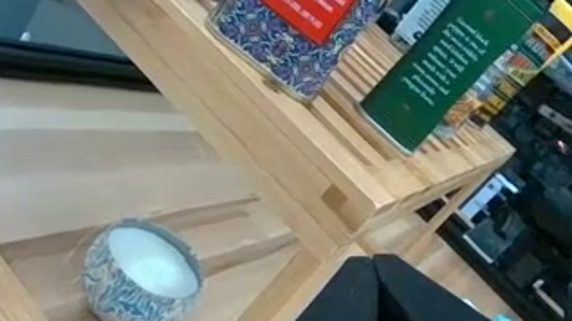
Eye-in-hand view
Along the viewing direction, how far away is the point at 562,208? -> It's roughly 71.2 cm from the lens.
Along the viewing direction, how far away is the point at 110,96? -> It's roughly 49.9 cm from the lens.
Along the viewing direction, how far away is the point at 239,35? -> It's roughly 20.0 cm from the lens.
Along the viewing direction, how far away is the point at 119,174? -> It's roughly 41.5 cm from the lens.
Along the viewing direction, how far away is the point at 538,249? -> It's roughly 72.8 cm from the lens.
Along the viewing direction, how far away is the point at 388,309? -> It's roughly 8.3 cm from the lens.
